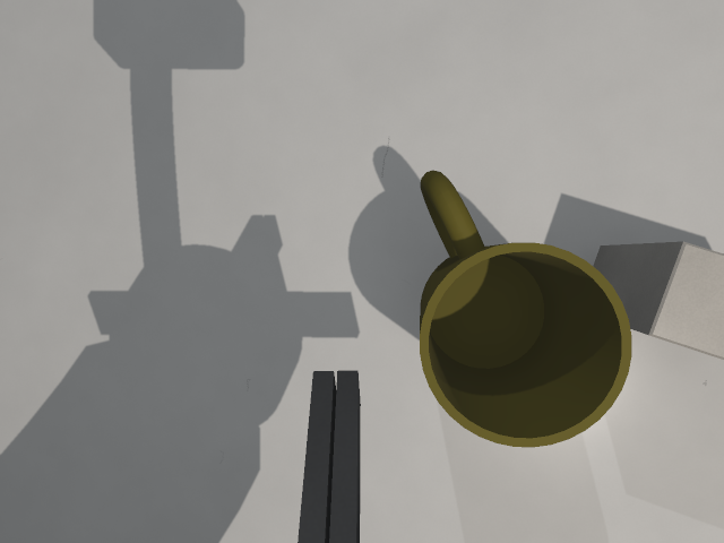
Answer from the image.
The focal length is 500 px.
**What's the distance to the mug located at (517,333) from the camera position? Use centimeters. Reply in plain English.**
The depth is 25.6 cm.

**What distance separates the mug located at (517,333) from the box located at (670,291)? Use centimeters. Reply in plain English.**
~9.1 cm

**Of the box located at (670,291) and the point at (344,188), which is a longer way from the camera? Reply in plain English.**
The point at (344,188), by depth.

**For this image, determine the depth of the point at (579,209). Use centimeters. Reply in plain English.**
Roughly 25.5 cm.

**How far is it from the point at (103,532) over to the point at (344,188)? Use centimeters. Reply in plain English.**
They're about 24.4 cm apart.

**What's the camera's distance to the point at (68,347)? Use centimeters. Reply in plain English.**
Somewhere near 29.0 cm.

**The point at (610,275) — depth? Use centimeters. Reply in plain English.**
About 22.8 cm.

**how far away is the point at (510,344) from the camera in this shot
Use centimeters. Reply in plain English.**
Somewhere near 25.7 cm.

